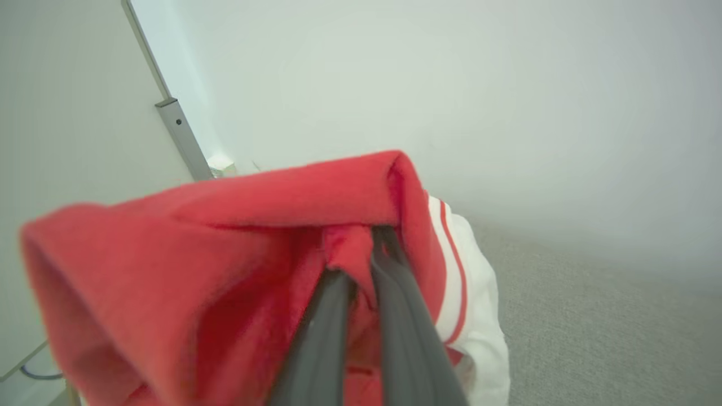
the metal post at column 175, row 127 distance to camera: 61.4 centimeters
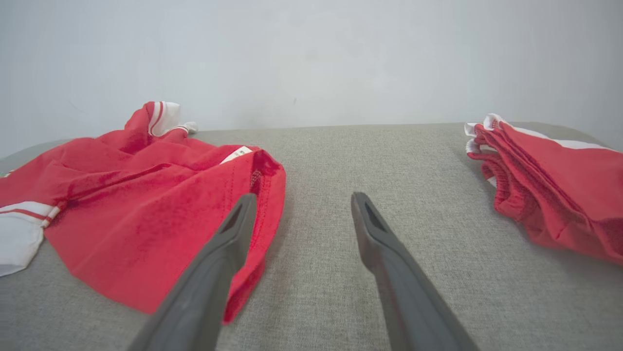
the surface at column 272, row 273 distance to camera: 16.2 centimeters
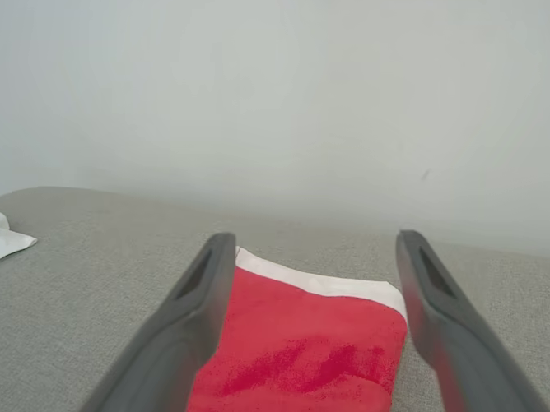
the folded garment at column 295, row 381 distance to camera: 23.1 centimeters
